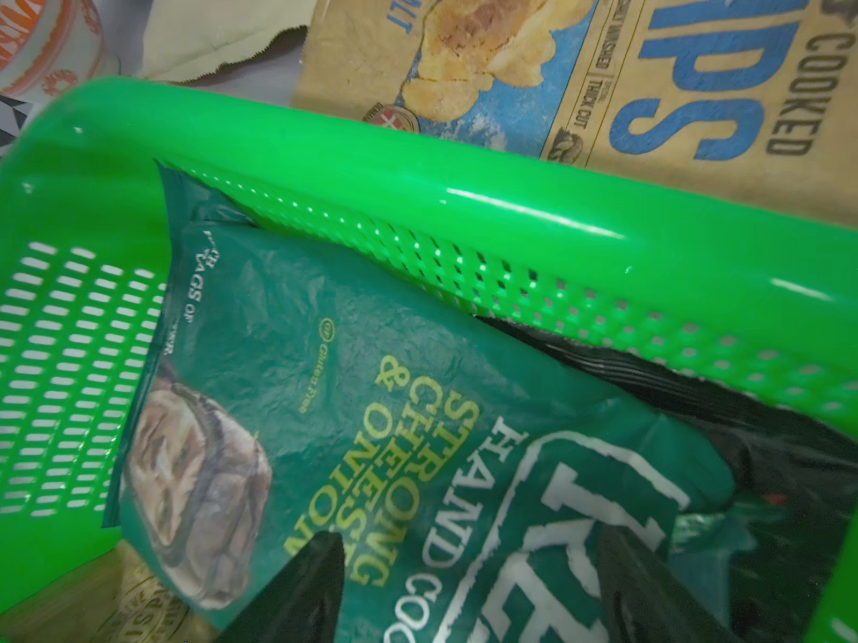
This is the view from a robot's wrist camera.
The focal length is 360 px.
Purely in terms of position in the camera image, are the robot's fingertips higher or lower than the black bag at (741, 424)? Lower.
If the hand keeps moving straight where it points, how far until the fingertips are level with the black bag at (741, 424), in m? 0.020
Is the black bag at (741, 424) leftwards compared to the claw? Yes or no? No.
